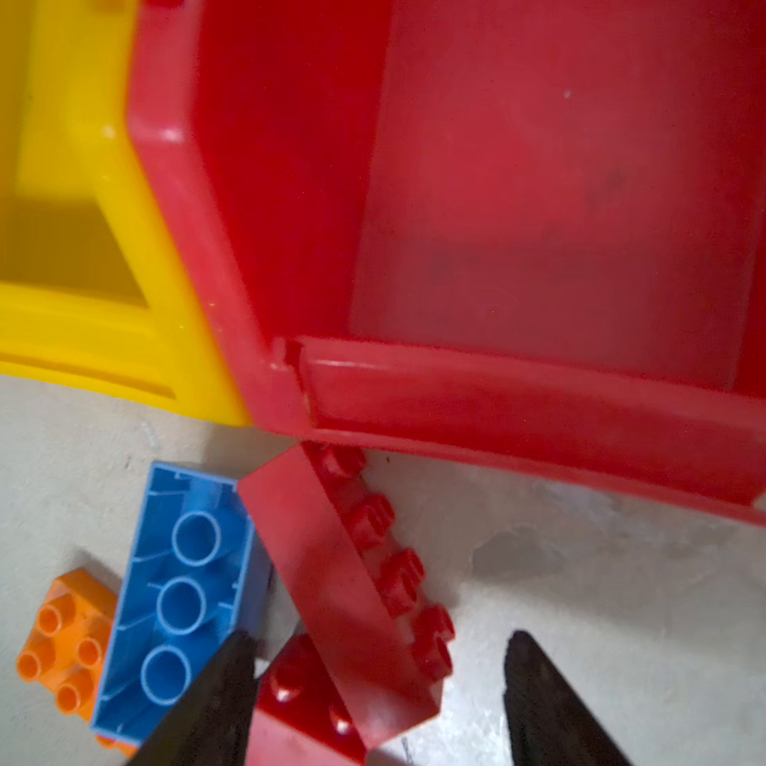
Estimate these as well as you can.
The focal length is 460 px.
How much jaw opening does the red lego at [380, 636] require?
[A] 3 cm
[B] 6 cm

[A] 3 cm

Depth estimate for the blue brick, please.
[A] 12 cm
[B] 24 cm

[A] 12 cm

